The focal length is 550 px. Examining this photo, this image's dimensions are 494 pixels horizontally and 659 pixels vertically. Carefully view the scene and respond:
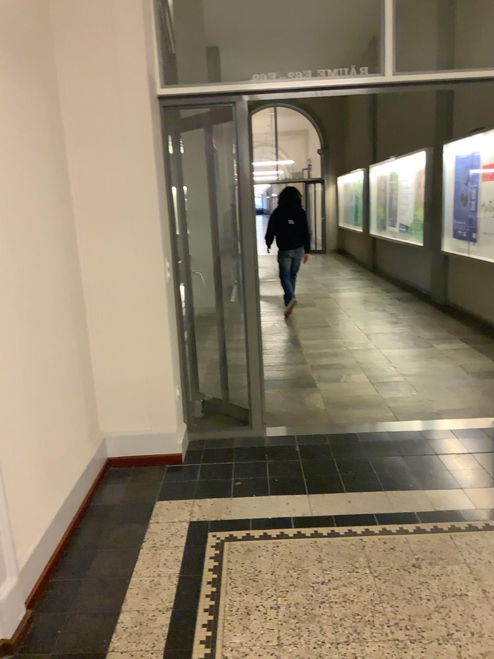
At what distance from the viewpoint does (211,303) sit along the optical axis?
11.5 feet

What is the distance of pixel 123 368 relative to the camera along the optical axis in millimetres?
3246

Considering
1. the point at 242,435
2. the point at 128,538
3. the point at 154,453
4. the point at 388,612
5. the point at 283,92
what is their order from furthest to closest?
the point at 242,435
the point at 154,453
the point at 283,92
the point at 128,538
the point at 388,612

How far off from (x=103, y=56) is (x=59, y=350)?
1.56 m

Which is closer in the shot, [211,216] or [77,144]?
[77,144]

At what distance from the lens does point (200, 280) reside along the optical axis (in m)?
3.47

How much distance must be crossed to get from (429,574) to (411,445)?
1212 mm

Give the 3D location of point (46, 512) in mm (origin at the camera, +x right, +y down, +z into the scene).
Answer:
(-887, 844, 2430)

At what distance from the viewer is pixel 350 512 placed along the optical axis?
2.69 meters

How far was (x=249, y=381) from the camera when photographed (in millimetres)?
3596

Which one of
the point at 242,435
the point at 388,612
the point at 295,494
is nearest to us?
the point at 388,612

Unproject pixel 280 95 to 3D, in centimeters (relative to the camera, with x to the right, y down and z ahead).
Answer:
(20, -131, 315)

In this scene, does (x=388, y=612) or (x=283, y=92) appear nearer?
(x=388, y=612)

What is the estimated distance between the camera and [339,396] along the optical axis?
4270 mm

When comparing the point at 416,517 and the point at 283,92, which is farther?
the point at 283,92

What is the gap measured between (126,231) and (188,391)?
1.16 meters

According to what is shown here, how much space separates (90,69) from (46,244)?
101 centimetres

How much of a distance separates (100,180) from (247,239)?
0.92 metres

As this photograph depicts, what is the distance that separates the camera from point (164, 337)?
3246mm

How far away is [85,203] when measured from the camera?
304 centimetres

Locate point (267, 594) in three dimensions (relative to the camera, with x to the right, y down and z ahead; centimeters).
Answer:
(9, 107, 215)

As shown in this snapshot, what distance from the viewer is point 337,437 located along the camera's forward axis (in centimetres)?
355

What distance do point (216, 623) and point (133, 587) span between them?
1.34 feet
